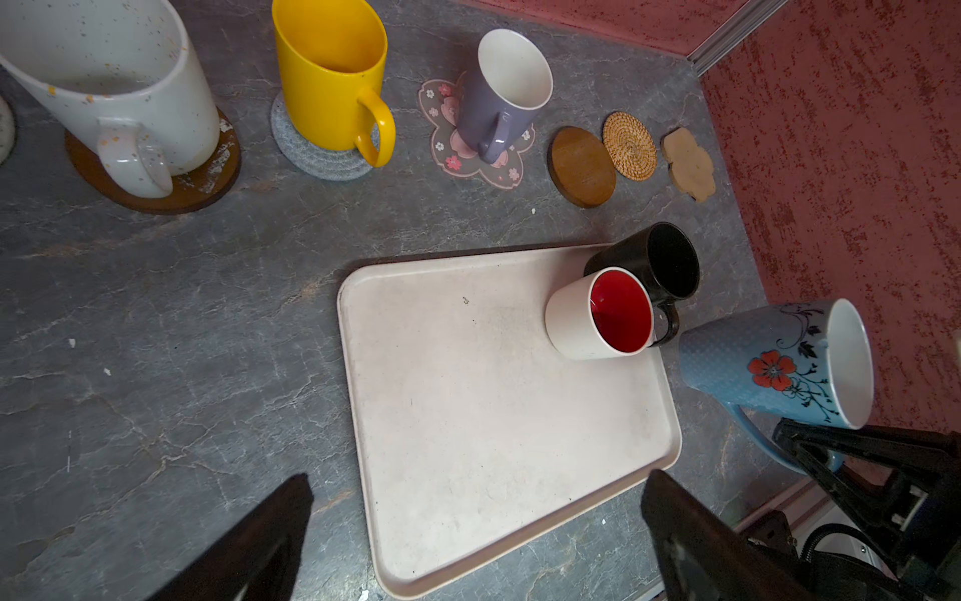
Query: For the fingertips, which is closer: the lavender mug at column 508, row 82 or the yellow mug at column 332, row 34?
Result: the yellow mug
Query: The speckled white mug at column 101, row 59 — how far ahead of the fingertips along the approach axis? Write numbers in words.
Result: twenty-three centimetres
Query: How far forward along the gripper's axis does the grey woven coaster at column 332, row 166 sit relative to the gripper's fingertips? Write numbers in words.
Result: twenty-nine centimetres
Query: How far should you strafe to line up with the grey woven coaster at column 332, row 166? Write numbers in words.
Result: left by fourteen centimetres
Query: Is the speckled white mug at column 101, row 59 right of the gripper or left of it?
Result: left
